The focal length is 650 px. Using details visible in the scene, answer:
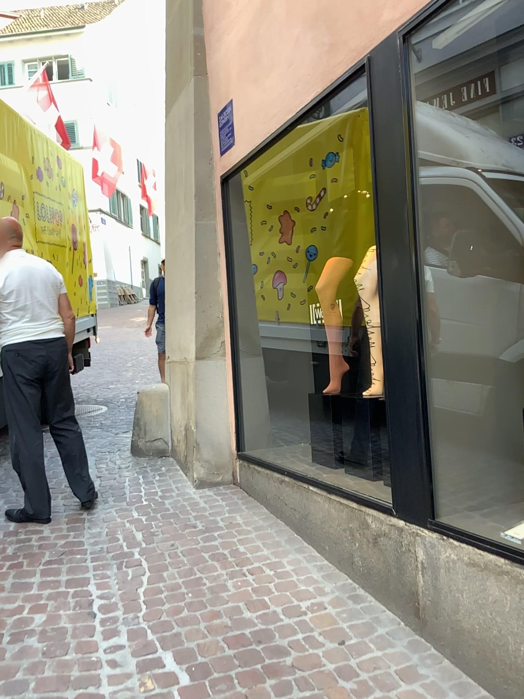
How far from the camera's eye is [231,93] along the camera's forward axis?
394cm

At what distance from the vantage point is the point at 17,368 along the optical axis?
3.58m

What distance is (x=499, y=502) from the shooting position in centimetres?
247

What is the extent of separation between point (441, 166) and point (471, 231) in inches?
10.6

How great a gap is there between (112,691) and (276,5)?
3.12 m

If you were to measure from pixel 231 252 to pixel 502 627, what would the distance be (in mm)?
2842

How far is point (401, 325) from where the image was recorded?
2373 mm

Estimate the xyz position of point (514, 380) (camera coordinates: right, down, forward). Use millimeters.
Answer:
(1007, 123, 2580)

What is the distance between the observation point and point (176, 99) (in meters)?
4.34

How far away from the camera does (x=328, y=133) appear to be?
348 cm

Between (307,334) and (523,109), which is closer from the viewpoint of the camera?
(523,109)

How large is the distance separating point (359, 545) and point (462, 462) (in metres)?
0.64

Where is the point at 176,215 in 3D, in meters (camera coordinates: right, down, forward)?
(-0.58, -0.91, 4.41)

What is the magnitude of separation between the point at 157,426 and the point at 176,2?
2925 mm

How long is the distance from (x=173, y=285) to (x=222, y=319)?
53 cm

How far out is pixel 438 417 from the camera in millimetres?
2392

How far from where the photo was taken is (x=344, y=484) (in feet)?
9.86

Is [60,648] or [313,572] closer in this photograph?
[60,648]

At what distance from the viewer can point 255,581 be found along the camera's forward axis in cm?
288

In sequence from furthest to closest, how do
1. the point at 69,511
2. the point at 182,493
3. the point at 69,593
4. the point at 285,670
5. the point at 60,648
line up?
the point at 182,493 → the point at 69,511 → the point at 69,593 → the point at 60,648 → the point at 285,670

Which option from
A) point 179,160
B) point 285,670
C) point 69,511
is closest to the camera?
point 285,670

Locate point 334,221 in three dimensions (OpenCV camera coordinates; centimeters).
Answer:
(44, -78, 395)

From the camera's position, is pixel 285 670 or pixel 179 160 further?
pixel 179 160
